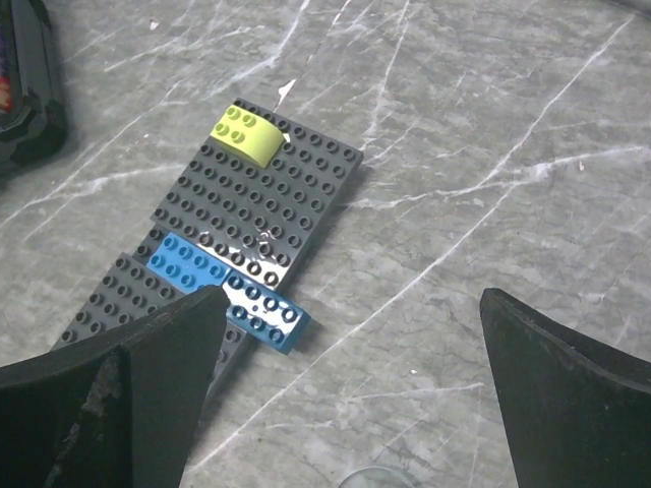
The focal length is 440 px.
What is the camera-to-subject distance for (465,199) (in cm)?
33.4

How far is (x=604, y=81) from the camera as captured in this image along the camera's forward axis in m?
0.340

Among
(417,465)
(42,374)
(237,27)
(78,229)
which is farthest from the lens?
(237,27)

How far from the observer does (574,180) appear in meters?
0.320

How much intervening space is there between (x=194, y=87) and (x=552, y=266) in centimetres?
35.5

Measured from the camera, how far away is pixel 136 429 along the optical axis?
0.098 meters

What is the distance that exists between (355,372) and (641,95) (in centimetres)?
31.5

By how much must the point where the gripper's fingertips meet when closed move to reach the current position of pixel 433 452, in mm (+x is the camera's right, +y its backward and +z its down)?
(62, -133, 119)

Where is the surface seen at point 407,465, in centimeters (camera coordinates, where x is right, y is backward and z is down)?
(5.4, -28.4, 14.4)

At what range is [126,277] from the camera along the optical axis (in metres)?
0.353

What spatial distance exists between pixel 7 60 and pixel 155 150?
14.8 cm

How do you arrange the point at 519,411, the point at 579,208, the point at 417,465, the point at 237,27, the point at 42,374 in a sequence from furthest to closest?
the point at 237,27 → the point at 579,208 → the point at 417,465 → the point at 519,411 → the point at 42,374

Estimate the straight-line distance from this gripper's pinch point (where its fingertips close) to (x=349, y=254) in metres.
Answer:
0.192

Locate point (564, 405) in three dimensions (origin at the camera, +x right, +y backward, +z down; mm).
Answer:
(47, -82, 32)

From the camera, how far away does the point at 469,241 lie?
12.72 inches

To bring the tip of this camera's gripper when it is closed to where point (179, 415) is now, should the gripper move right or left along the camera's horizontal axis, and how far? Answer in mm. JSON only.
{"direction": "left", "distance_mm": 47}

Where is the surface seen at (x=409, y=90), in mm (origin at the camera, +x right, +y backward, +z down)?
(74, -378, -133)

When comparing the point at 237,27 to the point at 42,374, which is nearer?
the point at 42,374

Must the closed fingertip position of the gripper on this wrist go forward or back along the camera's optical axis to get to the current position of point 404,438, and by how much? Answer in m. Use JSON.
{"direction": "forward", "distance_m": 0.140}

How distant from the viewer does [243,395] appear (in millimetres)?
324

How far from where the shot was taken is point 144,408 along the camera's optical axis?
0.331 ft

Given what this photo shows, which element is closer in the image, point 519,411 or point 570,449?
point 570,449

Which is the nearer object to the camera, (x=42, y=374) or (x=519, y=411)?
(x=42, y=374)

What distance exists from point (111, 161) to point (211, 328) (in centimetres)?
34.1

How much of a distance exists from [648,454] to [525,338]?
0.047 m

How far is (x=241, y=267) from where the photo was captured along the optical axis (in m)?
0.336

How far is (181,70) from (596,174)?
0.386m
